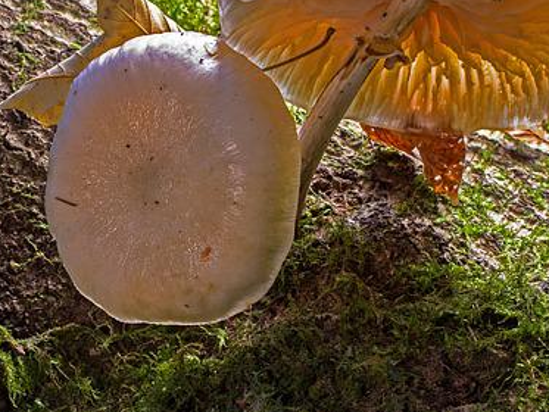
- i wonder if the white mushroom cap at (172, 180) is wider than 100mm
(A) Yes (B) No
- B
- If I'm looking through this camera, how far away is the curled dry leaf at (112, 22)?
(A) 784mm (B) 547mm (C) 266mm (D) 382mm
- C
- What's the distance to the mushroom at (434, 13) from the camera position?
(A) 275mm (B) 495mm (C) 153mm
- A
